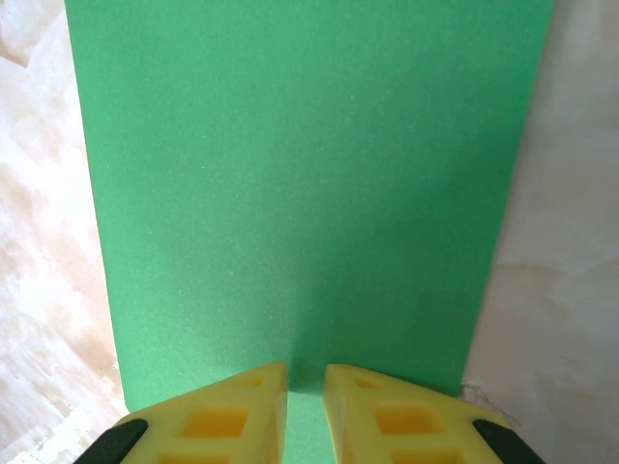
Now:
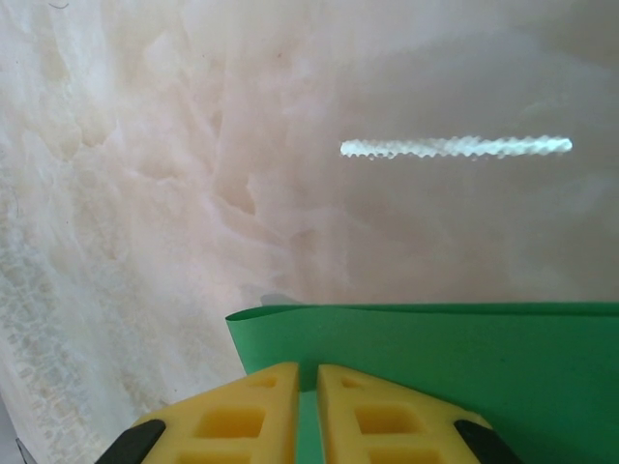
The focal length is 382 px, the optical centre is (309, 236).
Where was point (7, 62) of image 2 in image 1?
out of view
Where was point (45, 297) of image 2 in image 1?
out of view
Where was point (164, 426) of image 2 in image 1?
on the gripper
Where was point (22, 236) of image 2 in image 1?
out of view
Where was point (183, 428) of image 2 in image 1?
on the gripper
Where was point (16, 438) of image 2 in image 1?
out of view
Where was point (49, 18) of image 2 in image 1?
out of view
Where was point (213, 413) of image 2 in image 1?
on the gripper
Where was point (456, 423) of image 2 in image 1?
on the gripper
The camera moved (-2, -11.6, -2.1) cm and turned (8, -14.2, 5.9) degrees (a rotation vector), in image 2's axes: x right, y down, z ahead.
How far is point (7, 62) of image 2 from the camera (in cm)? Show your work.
Same point in image 1: out of view, so can't triangulate
Estimated depth ≈ 15.9 cm
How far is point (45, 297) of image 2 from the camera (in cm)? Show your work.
Same point in image 1: out of view, so can't triangulate
Estimated depth ≈ 23.0 cm
